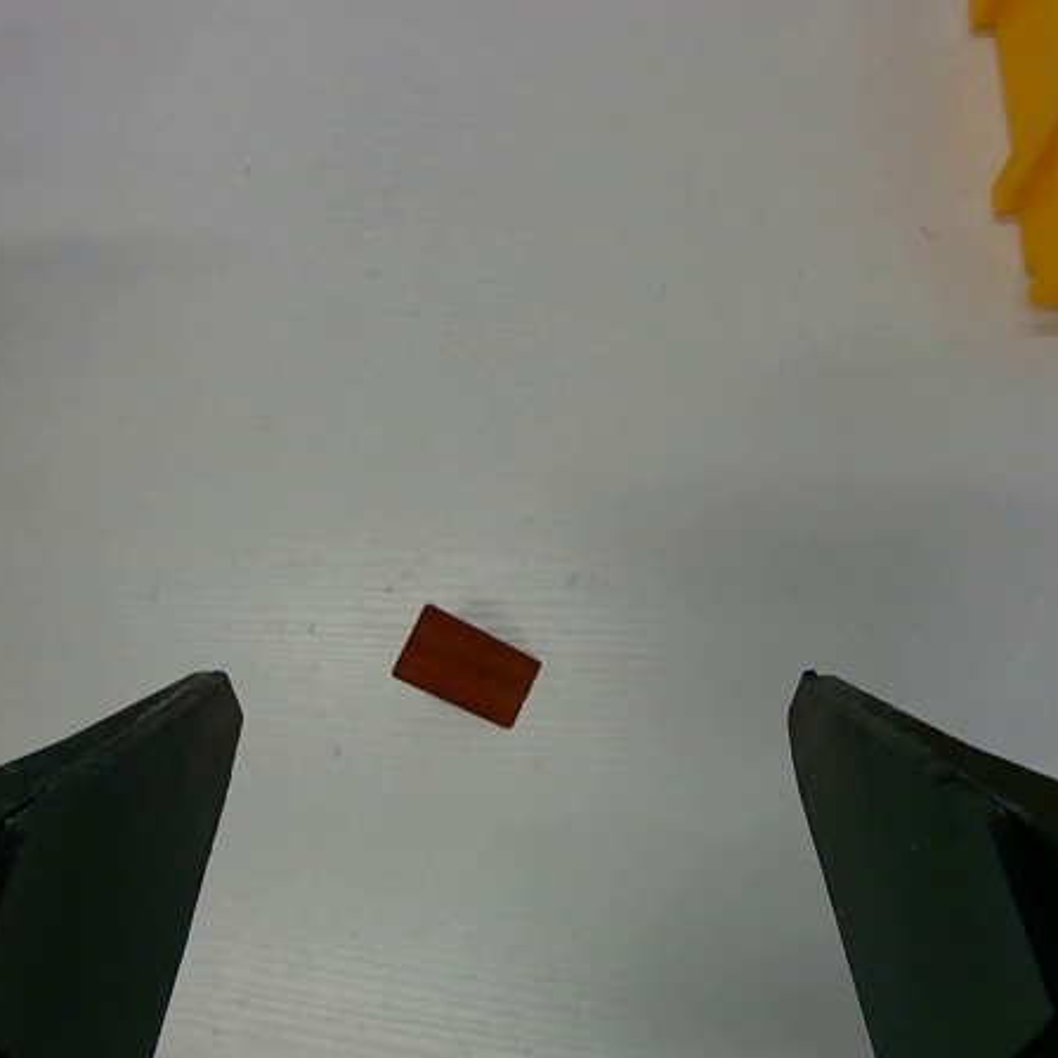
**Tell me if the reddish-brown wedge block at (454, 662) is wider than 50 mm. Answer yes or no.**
No

